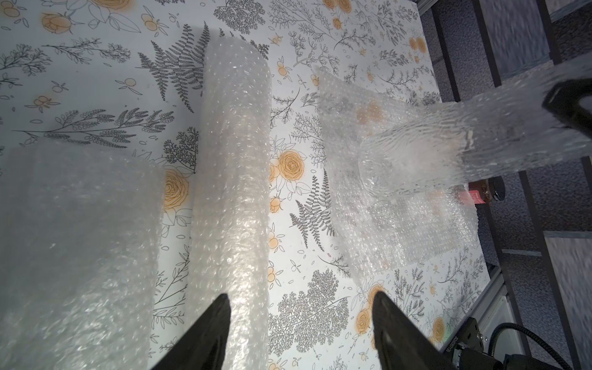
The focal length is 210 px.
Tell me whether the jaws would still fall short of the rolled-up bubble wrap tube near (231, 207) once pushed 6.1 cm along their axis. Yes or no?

Yes.

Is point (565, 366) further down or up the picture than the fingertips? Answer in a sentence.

In the picture, point (565, 366) appears further down.

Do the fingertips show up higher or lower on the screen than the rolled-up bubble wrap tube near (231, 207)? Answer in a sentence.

The fingertips are lower in the shot.

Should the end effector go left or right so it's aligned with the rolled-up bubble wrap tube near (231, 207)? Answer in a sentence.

Aligning the TCP with the rolled-up bubble wrap tube near (231, 207) requires a shift to the left.

